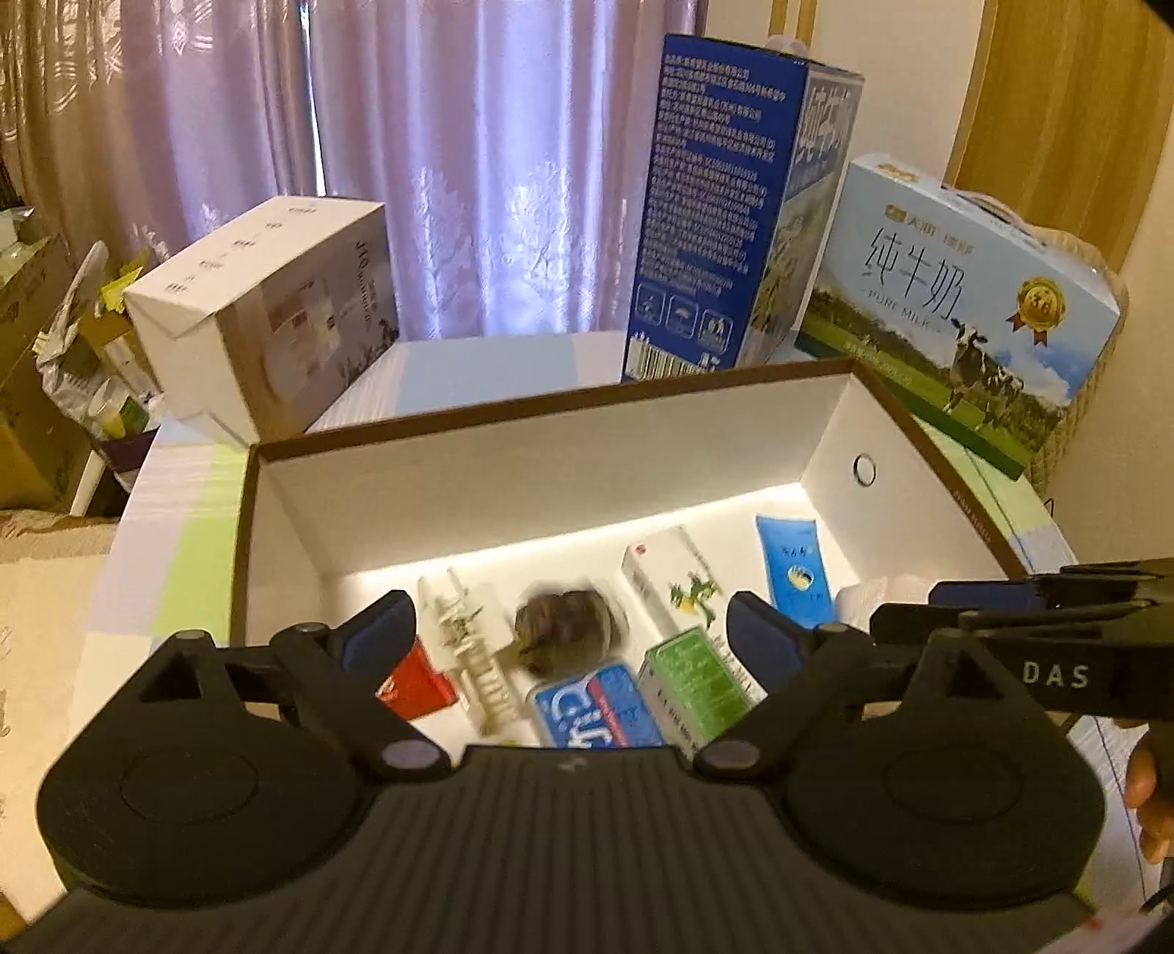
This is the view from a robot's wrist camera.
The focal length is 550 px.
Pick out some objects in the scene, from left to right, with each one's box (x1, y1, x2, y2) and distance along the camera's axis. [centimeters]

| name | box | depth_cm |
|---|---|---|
| white box | [125, 197, 398, 444] | 30.3 |
| white open box | [233, 360, 1026, 671] | 30.0 |
| purple curtain | [310, 0, 700, 338] | 109.2 |
| red packet | [376, 639, 457, 720] | 25.1 |
| dark brown round object | [514, 589, 619, 679] | 26.3 |
| blue rectangular packet | [529, 660, 666, 749] | 24.0 |
| white box | [622, 527, 766, 703] | 29.1 |
| blue milk carton box | [624, 34, 864, 380] | 27.0 |
| green box | [638, 628, 752, 757] | 22.3 |
| blue rectangular packet | [756, 515, 836, 628] | 31.6 |
| blue milk carton box | [797, 154, 1119, 477] | 36.3 |

